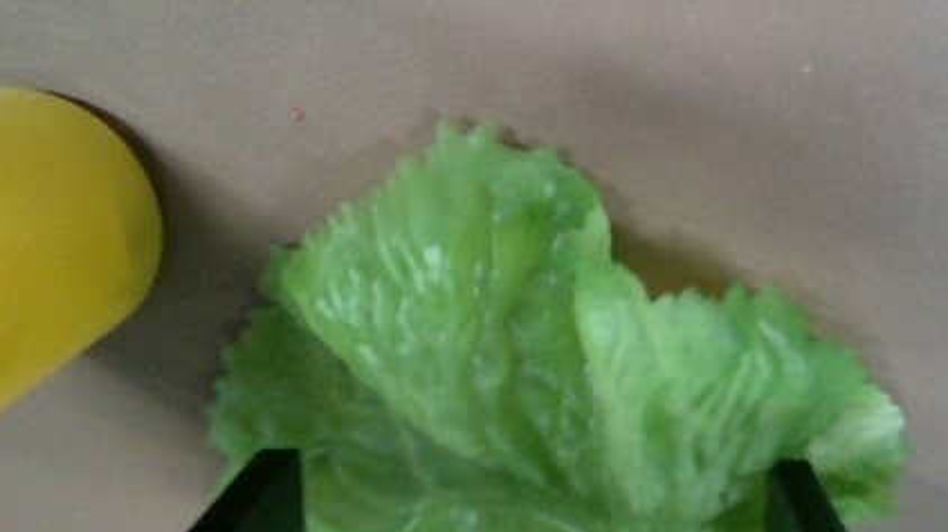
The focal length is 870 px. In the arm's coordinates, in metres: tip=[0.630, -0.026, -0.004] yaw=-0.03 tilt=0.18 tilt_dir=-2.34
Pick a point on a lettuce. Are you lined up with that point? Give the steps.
Lettuce: pixel (549, 454)
Spot straight below the gripper: (541, 481)
Offset right in the picture ≈ 0.005 m
Offset up in the picture ≈ 0.020 m
Picture right, in the arm's axes = (cos(yaw), sin(yaw)) = (cos(-0.03), sin(-0.03)) = (1.000, -0.030)
Picture up, in the arm's axes = (-sin(yaw), cos(yaw)) = (0.030, 1.000)
Move = offset right · picture right + offset up · picture up = 0.005 · (1.000, -0.030) + 0.020 · (0.030, 1.000) = (0.006, 0.020) m
Goal = tip + move = (0.630, -0.026) + (0.006, 0.020) = (0.636, -0.006) m
Distance to move = √(0.006² + 0.020²) = 0.021 m
Lined up (within 0.02 m)? 0.021 ≥ 0.02, so no
